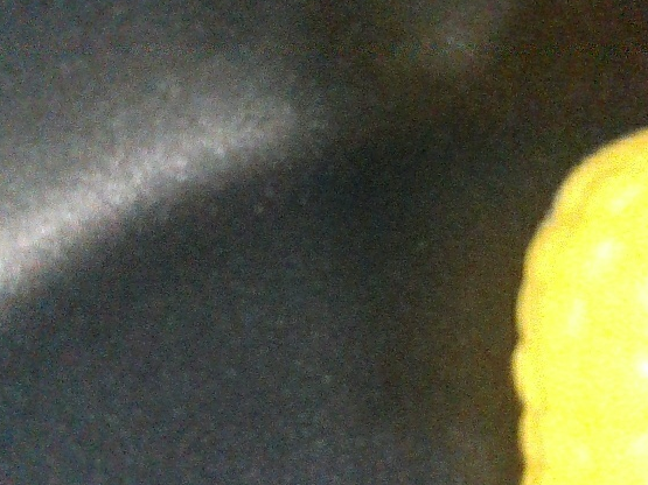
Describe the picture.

A blurry close-up shows the rounded end of a bumpy yellow object, likely corn, at the right edge against a dark, speckled surface with a pale band of light.

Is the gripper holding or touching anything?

No gripper is visible, so I can't tell.

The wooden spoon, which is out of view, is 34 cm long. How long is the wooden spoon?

34 cm

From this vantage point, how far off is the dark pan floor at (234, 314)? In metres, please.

0.06 m

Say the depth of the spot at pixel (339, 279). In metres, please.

0.06 m

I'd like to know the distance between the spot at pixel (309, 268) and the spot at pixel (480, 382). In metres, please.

0.02 m

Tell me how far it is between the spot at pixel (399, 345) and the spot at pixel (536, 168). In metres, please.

0.02 m

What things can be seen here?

A bumpy yellow object that looks like corn and a dark grey surface with a streak of light on it.

